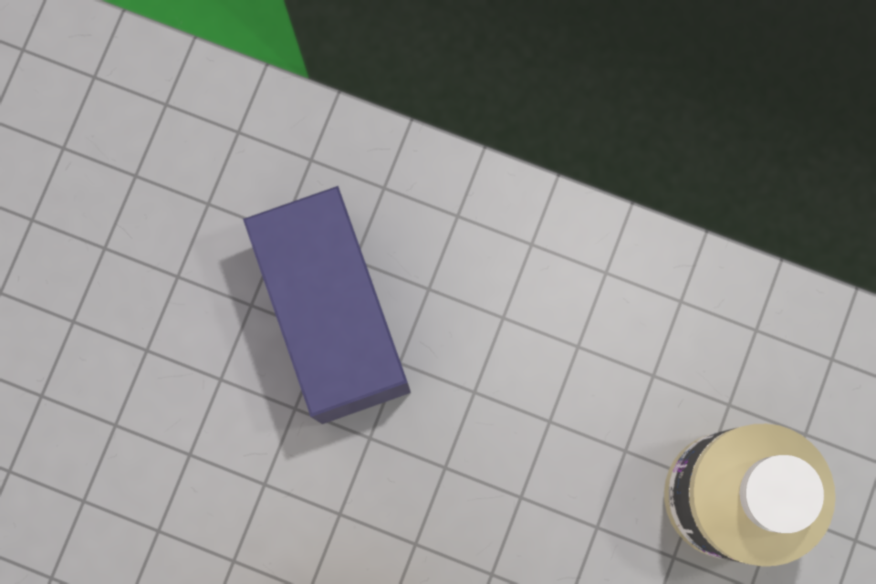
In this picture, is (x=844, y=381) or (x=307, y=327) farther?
(x=844, y=381)

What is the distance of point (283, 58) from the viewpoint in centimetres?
169.7

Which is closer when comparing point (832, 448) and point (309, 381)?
point (309, 381)

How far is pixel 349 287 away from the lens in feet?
2.100

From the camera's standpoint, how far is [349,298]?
2.098ft

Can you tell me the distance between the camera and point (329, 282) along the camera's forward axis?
2.101ft

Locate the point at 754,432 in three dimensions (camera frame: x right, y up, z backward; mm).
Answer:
(130, -58, -606)

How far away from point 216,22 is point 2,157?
1.020 metres

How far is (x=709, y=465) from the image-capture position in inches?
23.81

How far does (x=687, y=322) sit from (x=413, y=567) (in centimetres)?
17.3

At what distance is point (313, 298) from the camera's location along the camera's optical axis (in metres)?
0.639

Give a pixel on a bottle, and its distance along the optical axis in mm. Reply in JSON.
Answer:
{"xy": [751, 495], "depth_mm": 571}

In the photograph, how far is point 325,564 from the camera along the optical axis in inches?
27.04

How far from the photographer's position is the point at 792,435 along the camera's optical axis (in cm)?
60.7

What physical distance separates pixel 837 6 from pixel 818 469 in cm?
44.1

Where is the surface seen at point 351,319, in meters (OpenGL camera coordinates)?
(-0.037, -0.012, -0.638)

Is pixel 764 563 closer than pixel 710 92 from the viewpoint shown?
Yes

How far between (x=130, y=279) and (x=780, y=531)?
32.6 centimetres
